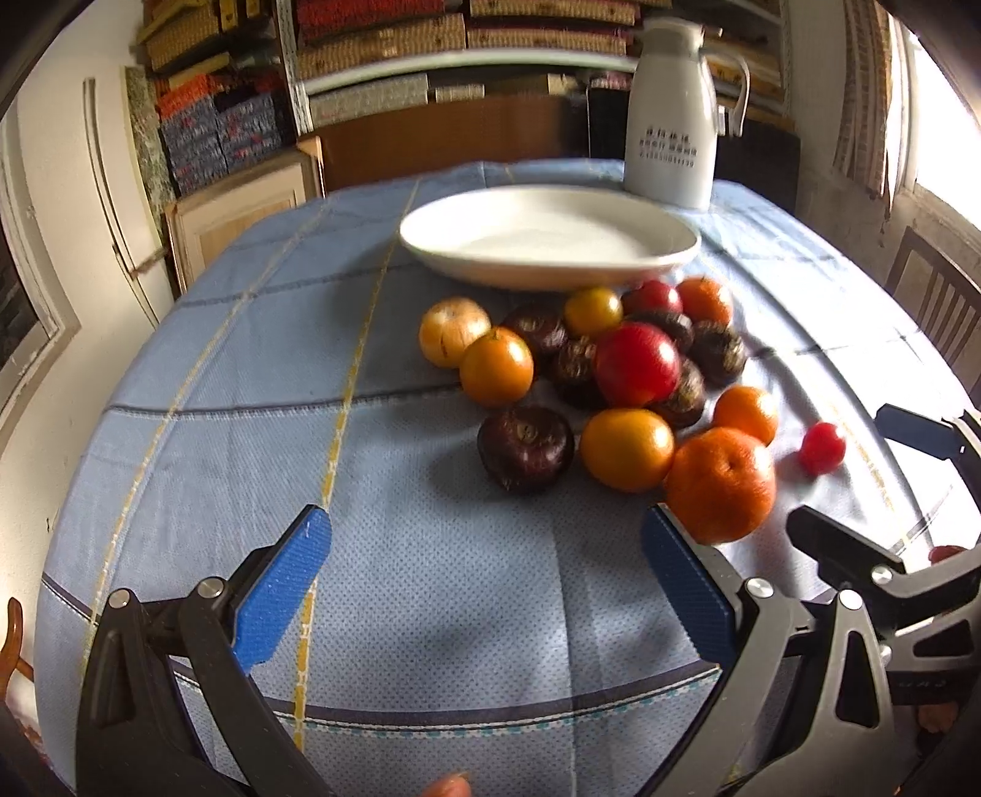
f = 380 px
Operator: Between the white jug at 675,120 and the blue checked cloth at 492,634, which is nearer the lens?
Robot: Closer: the blue checked cloth
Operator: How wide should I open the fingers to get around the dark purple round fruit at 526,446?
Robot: About 4 cm across.
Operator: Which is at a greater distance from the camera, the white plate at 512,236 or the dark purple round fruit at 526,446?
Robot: The white plate is the more distant one.
